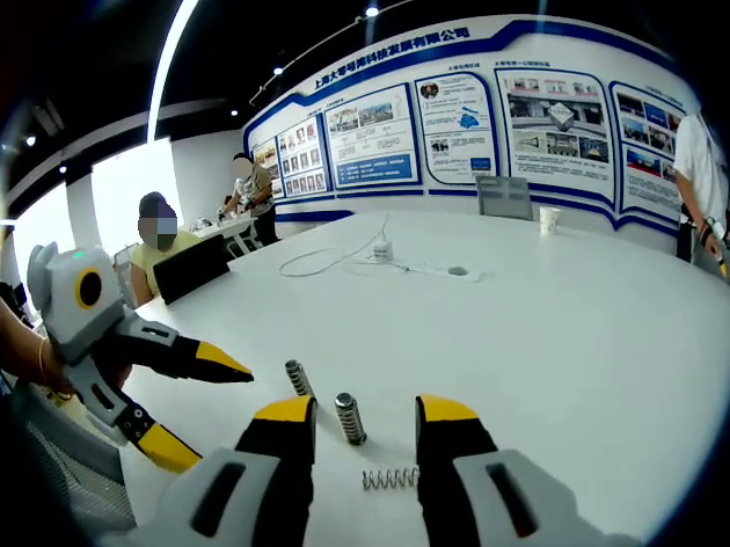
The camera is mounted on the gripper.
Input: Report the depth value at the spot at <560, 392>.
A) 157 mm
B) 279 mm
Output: A
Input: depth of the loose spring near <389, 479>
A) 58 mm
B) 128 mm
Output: B
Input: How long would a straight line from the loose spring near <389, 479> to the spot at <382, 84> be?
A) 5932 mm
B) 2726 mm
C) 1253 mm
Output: B
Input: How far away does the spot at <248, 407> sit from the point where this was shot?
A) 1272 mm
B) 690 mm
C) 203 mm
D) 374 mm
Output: C
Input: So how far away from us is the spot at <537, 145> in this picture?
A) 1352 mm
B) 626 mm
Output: A
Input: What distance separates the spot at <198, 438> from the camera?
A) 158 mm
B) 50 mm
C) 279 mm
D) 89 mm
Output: A
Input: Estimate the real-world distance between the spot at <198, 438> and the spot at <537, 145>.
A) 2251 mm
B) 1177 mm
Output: A
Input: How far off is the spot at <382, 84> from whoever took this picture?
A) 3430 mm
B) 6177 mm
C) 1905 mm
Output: C
